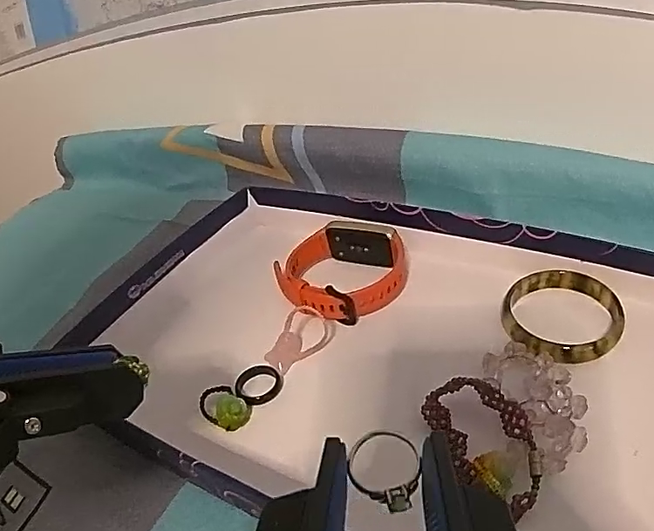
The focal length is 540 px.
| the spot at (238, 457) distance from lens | 21.6 centimeters |
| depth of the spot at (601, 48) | 27.2 centimeters |
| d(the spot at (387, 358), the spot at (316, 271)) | 8.6 centimeters |
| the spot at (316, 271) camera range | 31.4 centimeters |
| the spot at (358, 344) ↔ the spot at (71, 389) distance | 14.8 centimeters |
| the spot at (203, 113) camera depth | 46.7 centimeters |
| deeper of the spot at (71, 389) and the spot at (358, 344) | The spot at (358, 344) |
